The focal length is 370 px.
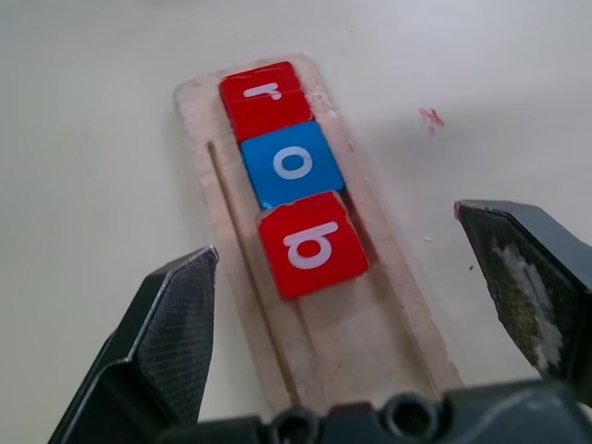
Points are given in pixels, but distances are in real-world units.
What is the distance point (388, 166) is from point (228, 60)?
79 mm

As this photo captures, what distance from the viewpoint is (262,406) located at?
108 mm

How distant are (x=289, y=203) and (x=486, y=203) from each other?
6.0 cm

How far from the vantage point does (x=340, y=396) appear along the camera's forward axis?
109mm

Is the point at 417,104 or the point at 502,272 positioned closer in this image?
the point at 502,272

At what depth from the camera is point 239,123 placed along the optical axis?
0.438 ft

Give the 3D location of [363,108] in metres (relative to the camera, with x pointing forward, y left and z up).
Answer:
(0.146, -0.029, 0.046)

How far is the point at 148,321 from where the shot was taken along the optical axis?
67 millimetres

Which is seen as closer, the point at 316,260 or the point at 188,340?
the point at 188,340

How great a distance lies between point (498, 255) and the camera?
8.2 cm

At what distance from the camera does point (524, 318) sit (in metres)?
0.074

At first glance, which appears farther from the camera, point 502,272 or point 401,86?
point 401,86

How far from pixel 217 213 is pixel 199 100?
0.047 m

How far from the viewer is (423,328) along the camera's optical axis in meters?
0.118

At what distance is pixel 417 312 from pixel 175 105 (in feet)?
0.381

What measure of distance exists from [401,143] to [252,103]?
60mm

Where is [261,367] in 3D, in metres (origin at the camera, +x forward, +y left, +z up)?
(0.109, 0.009, -0.044)

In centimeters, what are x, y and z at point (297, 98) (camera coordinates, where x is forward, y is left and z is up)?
(14.2, -0.2, 4.8)

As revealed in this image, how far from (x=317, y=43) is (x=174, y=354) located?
0.139m

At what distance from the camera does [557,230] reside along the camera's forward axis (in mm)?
70

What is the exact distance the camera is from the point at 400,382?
0.112m
